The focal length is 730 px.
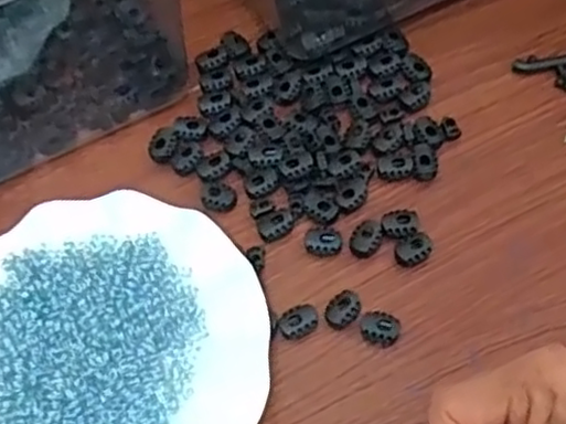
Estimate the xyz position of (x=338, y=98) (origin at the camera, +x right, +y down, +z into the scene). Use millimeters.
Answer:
(36, -72, 474)

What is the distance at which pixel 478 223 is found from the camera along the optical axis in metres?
0.43

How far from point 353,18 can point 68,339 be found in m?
0.27

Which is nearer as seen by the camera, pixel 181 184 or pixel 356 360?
pixel 356 360

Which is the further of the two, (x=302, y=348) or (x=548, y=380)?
(x=302, y=348)

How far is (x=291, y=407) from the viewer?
0.39 meters

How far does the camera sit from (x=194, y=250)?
422 millimetres

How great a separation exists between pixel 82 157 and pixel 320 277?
180mm

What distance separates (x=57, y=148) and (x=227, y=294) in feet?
0.53

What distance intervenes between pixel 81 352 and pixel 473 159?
10.23 inches

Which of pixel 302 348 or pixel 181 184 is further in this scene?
pixel 181 184

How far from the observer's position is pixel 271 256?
0.43 m

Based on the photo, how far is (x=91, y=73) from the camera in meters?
0.49

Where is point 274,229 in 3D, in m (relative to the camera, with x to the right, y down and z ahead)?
(-0.005, 0.011, 0.432)

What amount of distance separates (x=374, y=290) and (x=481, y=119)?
0.14 meters

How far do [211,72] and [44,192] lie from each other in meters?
0.13

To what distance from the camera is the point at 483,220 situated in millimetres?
431

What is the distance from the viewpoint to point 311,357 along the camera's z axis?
403mm

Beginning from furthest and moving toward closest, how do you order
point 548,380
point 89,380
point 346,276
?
point 346,276, point 89,380, point 548,380

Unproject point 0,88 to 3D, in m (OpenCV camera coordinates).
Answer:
(-0.178, -0.076, 0.479)

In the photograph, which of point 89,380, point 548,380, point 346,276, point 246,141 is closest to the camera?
point 548,380

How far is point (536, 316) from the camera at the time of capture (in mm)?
393

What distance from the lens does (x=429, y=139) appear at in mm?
452
